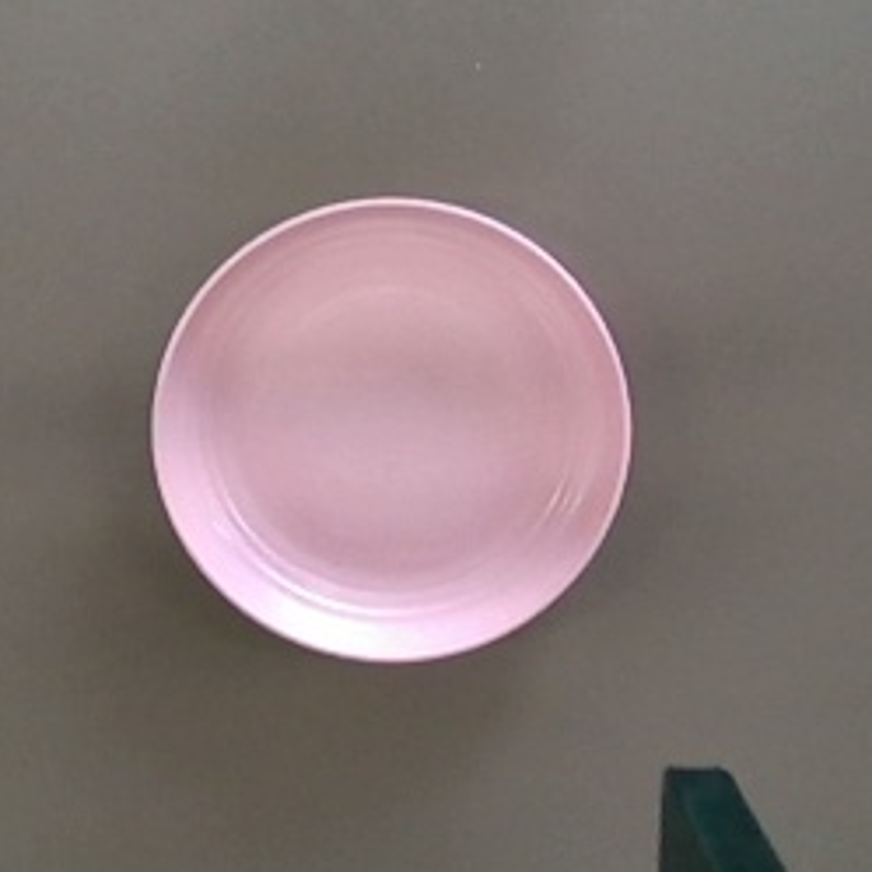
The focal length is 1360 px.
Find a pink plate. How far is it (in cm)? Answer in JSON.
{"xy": [390, 404], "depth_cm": 58.2}
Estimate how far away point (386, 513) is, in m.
0.588
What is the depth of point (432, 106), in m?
0.566
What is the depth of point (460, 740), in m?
0.606
